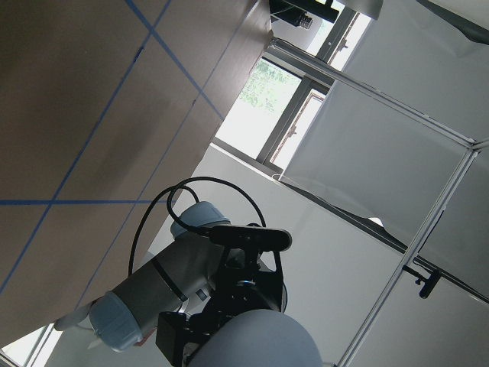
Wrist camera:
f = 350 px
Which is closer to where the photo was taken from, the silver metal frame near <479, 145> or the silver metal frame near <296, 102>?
The silver metal frame near <479, 145>.

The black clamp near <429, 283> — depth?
1.305 metres.

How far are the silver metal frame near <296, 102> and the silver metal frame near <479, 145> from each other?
1.588 metres.

